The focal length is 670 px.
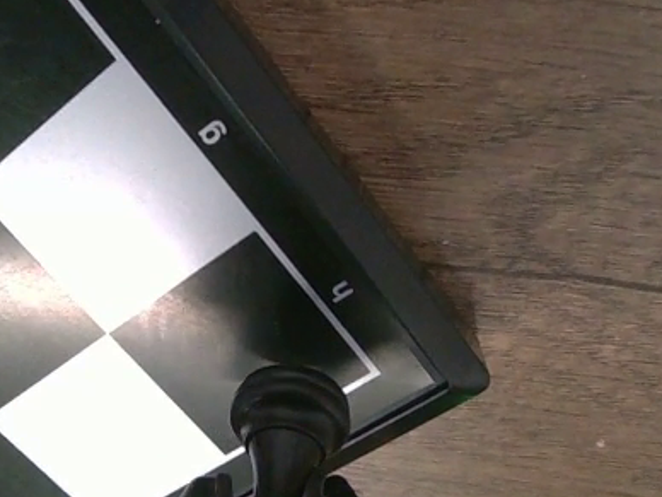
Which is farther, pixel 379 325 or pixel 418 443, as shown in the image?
pixel 418 443

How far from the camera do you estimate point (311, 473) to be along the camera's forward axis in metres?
0.090

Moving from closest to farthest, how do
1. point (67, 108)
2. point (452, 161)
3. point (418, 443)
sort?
point (67, 108) < point (452, 161) < point (418, 443)

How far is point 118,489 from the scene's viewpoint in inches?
4.81

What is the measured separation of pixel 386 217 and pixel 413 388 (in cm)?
2.9

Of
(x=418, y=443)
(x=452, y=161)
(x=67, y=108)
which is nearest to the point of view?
(x=67, y=108)

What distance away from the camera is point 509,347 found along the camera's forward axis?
5.14 inches

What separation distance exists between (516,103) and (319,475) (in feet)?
0.219

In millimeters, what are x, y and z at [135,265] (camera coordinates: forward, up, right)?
(104, -3, -31)

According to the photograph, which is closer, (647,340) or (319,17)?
(319,17)

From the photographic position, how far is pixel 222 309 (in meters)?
0.107

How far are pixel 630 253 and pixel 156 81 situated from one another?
8.7 centimetres

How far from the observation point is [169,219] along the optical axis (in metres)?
0.101

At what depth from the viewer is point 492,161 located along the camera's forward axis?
4.58 inches

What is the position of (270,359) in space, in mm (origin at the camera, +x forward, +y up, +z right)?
(111, -19, -10)

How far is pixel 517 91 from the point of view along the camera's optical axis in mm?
112

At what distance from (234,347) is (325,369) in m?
0.016

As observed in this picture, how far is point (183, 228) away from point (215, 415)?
3.6 cm

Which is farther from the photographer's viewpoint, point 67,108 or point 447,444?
point 447,444

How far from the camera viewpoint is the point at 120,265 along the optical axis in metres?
0.104

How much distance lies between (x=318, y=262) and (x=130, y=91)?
0.038m

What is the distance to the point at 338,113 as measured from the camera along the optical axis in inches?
4.43

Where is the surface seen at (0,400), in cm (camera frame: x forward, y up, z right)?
(11.4, -2.7, -6.0)
